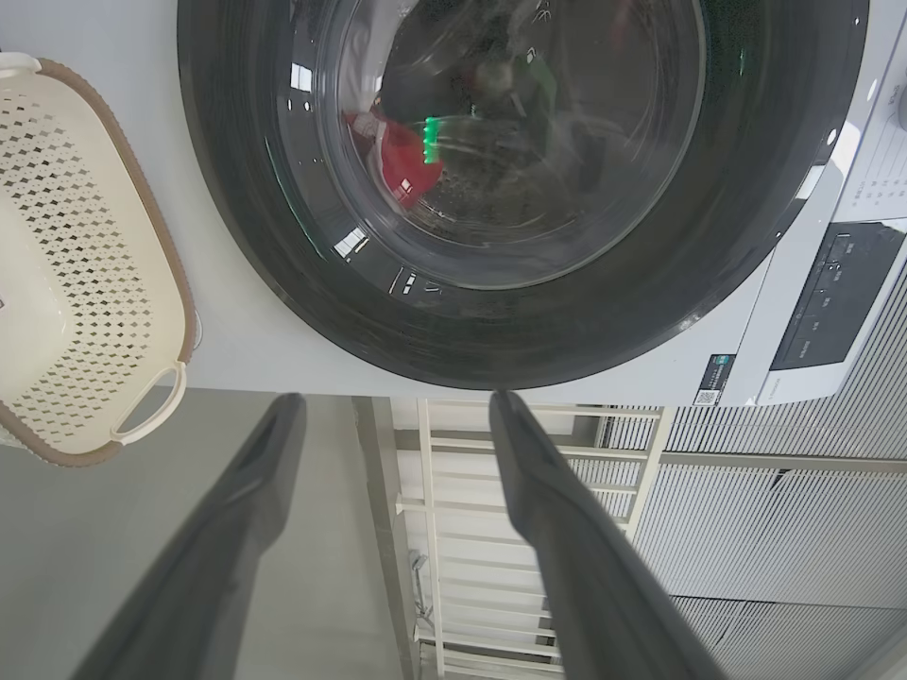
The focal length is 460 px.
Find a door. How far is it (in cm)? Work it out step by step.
Location: (247, 190)
Opposite edges: (213, 195), (794, 195)
Span in the image = 794 - 213 = 581 px
True span ≈ 43.6 cm
Distance = focal length * true span / span in the image = 460 * 43.6 / 581 = 34.5 cm
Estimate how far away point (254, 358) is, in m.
0.503
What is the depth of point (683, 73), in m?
0.314
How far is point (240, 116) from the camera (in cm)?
36.4
